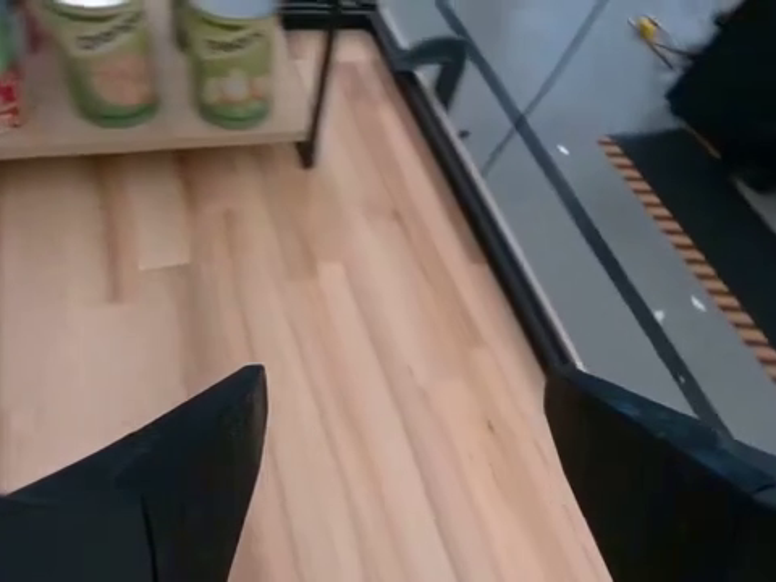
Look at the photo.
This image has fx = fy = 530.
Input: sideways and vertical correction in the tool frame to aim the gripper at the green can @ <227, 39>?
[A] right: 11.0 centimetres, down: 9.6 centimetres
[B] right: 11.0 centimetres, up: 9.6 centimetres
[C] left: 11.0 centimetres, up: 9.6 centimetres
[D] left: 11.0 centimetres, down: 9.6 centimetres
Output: [C] left: 11.0 centimetres, up: 9.6 centimetres
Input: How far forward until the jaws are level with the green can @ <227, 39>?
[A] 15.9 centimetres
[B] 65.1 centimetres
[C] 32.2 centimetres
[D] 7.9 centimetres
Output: [C] 32.2 centimetres
